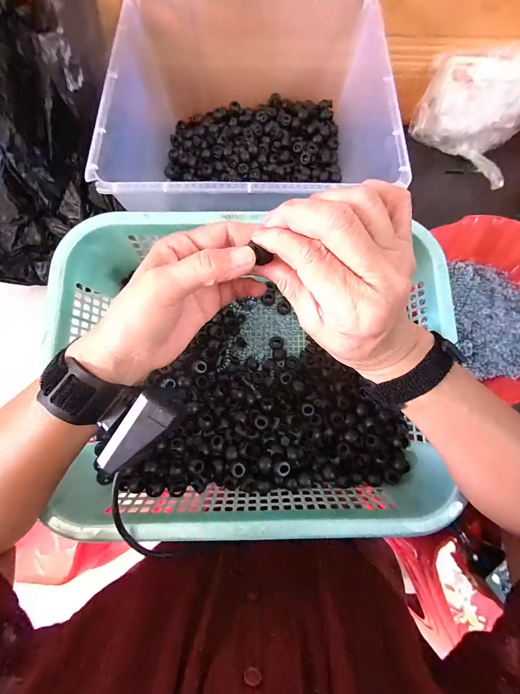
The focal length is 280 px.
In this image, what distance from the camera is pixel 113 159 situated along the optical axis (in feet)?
0.949

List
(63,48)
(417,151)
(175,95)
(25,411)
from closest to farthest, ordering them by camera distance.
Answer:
(25,411) < (63,48) < (175,95) < (417,151)

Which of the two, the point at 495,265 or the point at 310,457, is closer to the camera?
the point at 310,457

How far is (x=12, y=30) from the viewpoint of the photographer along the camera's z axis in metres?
0.352

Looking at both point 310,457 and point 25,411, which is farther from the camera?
point 310,457

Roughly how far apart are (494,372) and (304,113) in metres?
0.449

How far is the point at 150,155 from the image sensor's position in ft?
1.210

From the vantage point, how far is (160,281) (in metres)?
0.159

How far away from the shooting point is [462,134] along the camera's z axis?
1.384ft

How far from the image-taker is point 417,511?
23.9 cm

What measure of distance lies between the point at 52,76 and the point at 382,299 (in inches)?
18.88

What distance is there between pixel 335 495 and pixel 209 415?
0.501 ft

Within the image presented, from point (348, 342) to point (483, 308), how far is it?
0.988 feet

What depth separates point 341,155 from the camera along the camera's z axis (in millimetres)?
410

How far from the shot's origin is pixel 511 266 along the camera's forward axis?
36.8cm

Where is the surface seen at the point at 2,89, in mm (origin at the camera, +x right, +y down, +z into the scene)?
(-296, -296, 319)

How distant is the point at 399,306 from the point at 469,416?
4.38 inches

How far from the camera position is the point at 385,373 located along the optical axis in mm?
196

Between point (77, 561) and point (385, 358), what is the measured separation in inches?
28.12

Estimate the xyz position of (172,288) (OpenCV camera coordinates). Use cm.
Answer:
(-5.0, -3.3, 15.9)

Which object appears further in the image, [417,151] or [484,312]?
[417,151]

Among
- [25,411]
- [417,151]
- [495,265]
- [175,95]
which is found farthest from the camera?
[417,151]

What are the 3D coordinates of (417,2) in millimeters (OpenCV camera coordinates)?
(200, -438, 353)
